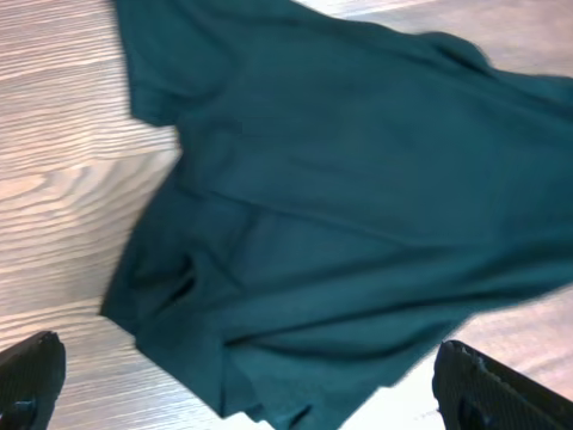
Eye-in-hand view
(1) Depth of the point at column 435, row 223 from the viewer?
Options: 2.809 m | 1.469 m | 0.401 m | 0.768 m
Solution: 0.401 m
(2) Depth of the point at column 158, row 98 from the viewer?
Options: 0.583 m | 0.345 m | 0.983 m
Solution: 0.345 m
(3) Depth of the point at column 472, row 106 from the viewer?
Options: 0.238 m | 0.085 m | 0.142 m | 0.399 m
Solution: 0.399 m
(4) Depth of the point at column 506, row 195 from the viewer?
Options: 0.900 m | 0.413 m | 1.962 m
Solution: 0.413 m
